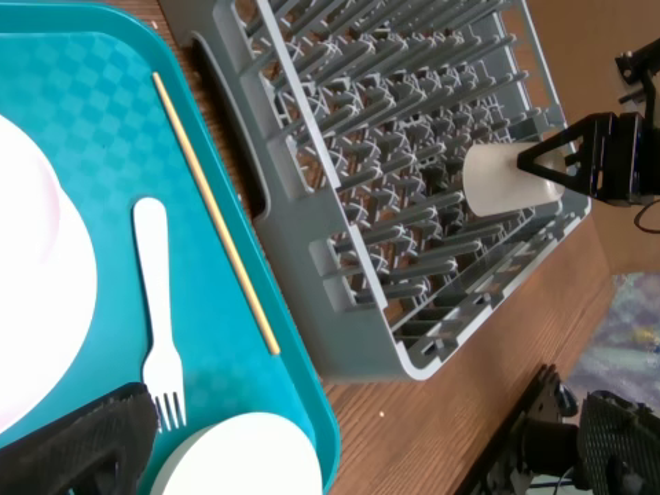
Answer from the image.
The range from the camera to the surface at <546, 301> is 69 cm.
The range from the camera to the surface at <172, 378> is 32 cm.
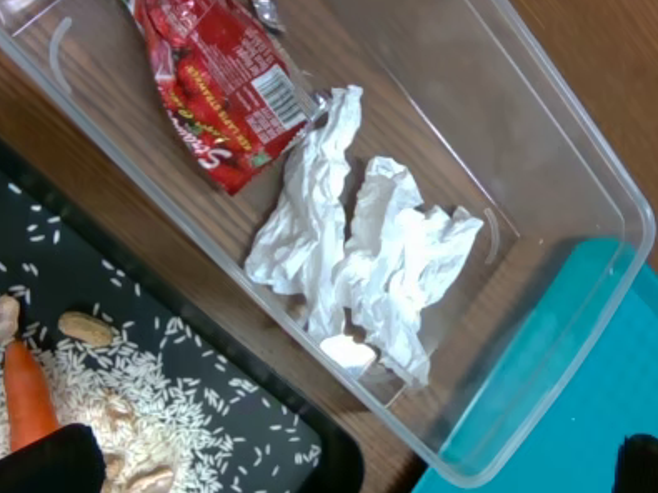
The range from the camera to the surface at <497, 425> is 27 cm.
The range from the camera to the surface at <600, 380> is 39 cm.
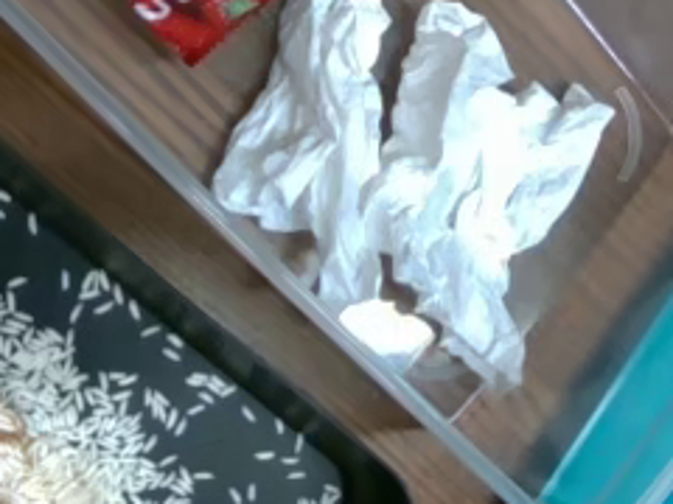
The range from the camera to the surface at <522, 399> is 35 cm.
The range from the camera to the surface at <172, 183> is 29 cm.
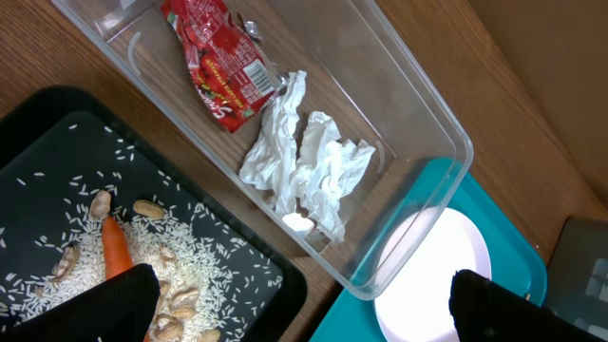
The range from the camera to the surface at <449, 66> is 42 cm.
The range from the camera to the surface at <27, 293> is 24 cm.
